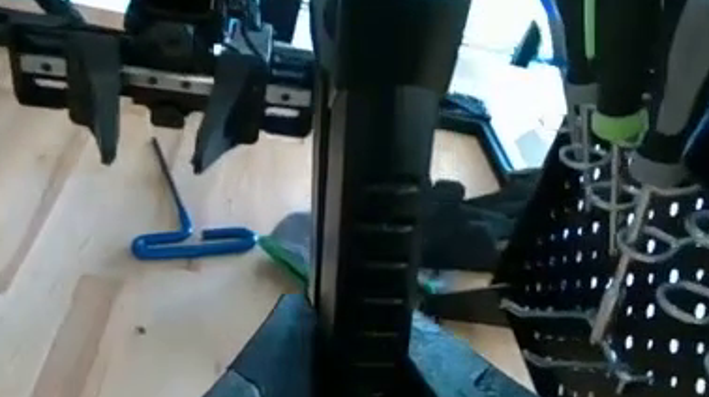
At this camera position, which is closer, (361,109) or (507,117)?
(361,109)

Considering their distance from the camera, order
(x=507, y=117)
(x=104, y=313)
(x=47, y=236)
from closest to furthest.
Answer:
1. (x=104, y=313)
2. (x=47, y=236)
3. (x=507, y=117)

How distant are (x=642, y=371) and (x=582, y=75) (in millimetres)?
160

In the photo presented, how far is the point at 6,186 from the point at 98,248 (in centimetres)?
11.0

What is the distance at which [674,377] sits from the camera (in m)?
0.321

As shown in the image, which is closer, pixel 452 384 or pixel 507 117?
pixel 452 384

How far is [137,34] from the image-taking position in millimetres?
341

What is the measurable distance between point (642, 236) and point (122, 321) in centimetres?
32.3

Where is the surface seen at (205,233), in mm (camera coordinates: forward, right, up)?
(499, -126, -29)

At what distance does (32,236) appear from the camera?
44.7 centimetres

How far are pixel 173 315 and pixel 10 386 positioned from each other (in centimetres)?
11.7

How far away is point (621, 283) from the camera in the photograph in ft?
1.065

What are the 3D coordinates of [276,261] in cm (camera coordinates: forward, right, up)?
(49.0, -6.4, -5.1)

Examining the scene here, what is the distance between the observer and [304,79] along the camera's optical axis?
36.6 cm

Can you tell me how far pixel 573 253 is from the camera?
16.92 inches

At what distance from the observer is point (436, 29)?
0.220 feet

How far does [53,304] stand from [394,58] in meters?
0.407

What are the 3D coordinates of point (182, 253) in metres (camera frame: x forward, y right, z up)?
(0.474, -0.138, -0.044)

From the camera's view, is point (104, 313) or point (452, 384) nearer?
point (452, 384)

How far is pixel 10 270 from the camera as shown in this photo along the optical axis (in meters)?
0.414

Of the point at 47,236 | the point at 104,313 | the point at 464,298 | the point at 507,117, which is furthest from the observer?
the point at 507,117

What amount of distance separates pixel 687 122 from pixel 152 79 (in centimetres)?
26.9

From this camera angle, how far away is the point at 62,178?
1.692 feet
